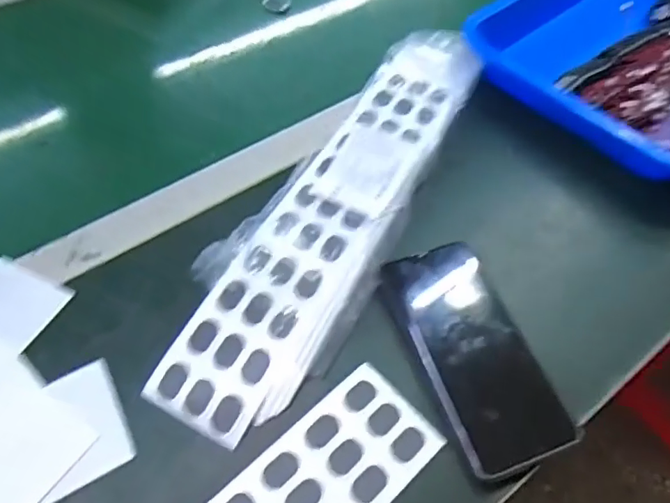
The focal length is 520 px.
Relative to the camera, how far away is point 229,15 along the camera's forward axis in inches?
28.57

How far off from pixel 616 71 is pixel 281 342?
1.382 ft

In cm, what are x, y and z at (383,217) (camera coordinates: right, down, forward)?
(3.7, -2.6, 40.3)

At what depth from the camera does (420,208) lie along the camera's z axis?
0.432 m

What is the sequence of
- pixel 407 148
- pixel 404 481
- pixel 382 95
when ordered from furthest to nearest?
pixel 382 95 → pixel 407 148 → pixel 404 481

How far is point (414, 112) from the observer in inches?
18.73

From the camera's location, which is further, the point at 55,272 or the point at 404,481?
the point at 55,272

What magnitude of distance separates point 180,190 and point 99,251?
0.079 m

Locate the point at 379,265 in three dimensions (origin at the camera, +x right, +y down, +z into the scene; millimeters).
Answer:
(33, 11, 391)

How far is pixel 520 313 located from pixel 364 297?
4.52 inches

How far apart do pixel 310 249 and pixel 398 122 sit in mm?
152

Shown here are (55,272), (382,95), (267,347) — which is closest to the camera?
(267,347)

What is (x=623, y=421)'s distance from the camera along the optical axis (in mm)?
1007

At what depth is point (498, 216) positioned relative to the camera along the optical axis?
0.438 metres

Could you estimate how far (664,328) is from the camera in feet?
1.246

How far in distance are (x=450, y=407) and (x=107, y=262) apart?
269 millimetres

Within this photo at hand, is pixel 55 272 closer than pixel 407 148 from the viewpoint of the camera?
Yes

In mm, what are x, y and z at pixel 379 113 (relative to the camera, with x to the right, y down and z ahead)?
(40, -124, 473)

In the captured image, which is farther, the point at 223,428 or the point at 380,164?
the point at 380,164

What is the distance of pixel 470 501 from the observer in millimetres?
315

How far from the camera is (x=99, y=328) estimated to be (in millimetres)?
374

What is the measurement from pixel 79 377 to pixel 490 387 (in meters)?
0.273

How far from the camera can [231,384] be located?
33.7 centimetres
